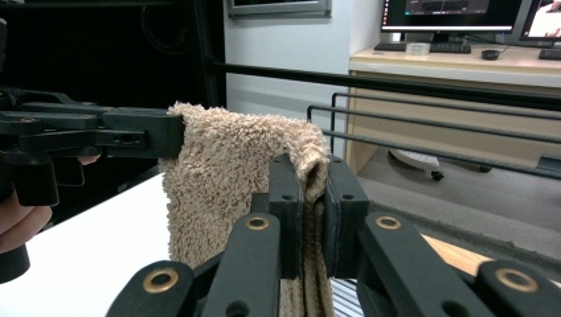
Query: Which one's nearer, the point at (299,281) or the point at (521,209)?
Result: point at (299,281)
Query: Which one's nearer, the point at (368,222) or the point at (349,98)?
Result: point at (368,222)
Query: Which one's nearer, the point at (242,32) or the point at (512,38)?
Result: point at (512,38)
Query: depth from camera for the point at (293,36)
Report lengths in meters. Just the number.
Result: 1.5
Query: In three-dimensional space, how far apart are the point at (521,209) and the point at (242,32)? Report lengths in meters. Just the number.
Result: 1.7
